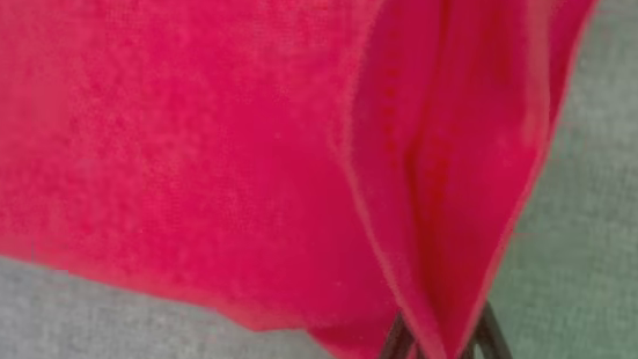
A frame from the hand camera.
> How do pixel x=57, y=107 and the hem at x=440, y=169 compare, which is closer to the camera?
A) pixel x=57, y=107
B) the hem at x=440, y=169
B) the hem at x=440, y=169
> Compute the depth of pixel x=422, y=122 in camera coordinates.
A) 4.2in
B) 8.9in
A) 4.2in
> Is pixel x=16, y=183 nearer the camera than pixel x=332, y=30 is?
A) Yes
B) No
B) No
